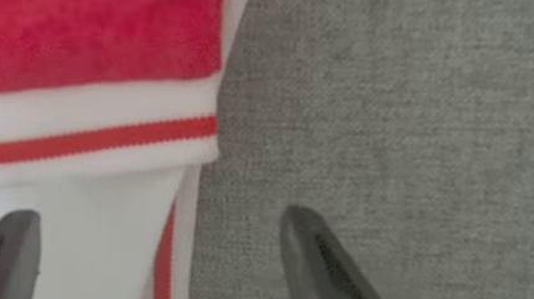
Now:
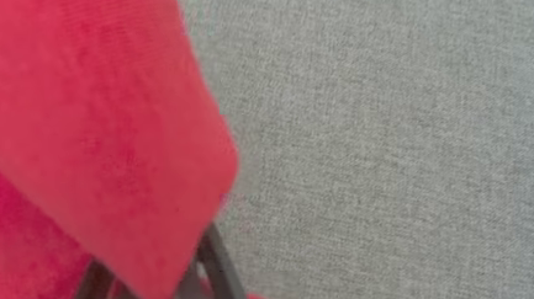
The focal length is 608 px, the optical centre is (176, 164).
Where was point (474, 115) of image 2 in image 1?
out of view
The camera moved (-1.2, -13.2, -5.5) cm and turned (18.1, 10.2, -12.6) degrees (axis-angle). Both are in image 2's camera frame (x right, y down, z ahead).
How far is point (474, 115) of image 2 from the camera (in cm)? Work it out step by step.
Match in image 1: out of view, so can't triangulate
Estimated depth ≈ 22.0 cm
